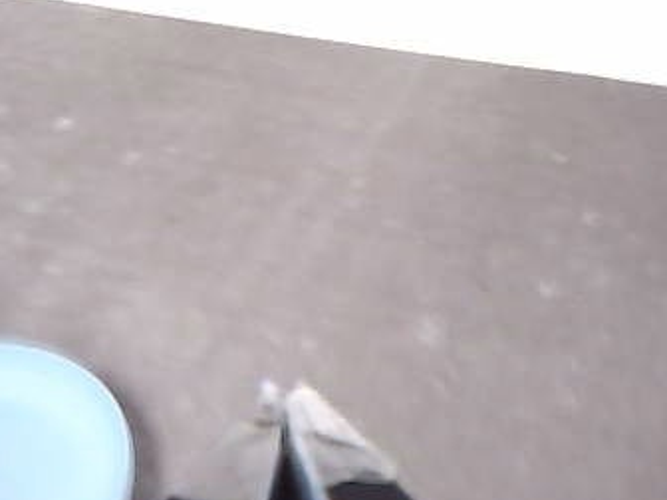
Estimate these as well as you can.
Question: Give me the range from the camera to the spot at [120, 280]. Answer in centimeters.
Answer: 59.1 centimeters

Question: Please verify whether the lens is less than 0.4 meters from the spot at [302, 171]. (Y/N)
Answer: N

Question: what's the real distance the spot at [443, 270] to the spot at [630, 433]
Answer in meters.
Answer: 0.157 meters

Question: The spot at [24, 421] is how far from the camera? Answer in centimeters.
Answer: 49.4 centimeters

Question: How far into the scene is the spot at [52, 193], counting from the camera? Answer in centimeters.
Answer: 66.0 centimeters

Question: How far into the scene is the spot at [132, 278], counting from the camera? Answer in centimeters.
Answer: 59.1 centimeters

